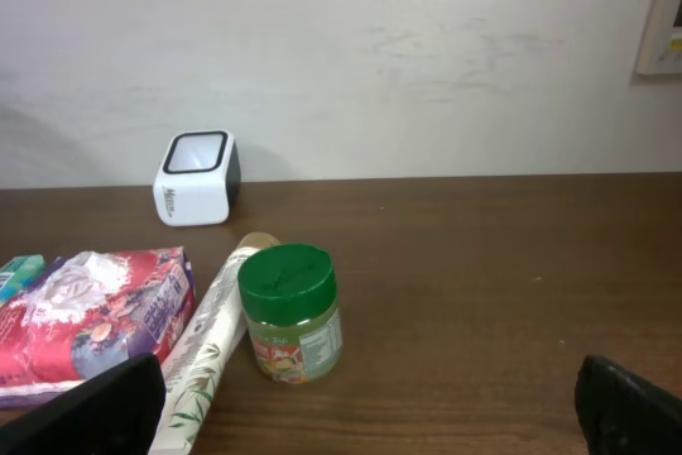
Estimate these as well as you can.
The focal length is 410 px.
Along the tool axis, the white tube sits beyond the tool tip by 13 centimeters.
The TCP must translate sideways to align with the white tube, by 11 centimeters left.
